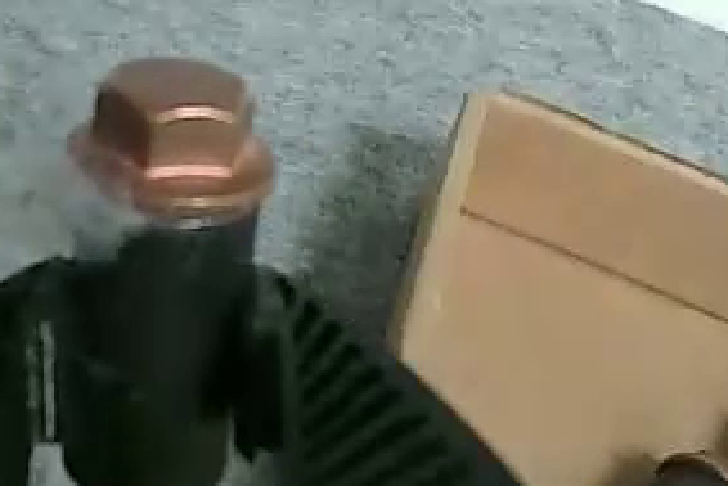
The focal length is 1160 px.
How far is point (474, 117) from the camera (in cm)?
28.9
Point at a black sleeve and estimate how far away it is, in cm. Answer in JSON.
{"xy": [163, 356], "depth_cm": 11.8}
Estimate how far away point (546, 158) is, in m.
0.303
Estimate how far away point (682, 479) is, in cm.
25.3
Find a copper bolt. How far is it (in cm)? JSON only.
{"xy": [173, 135], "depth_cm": 11.2}
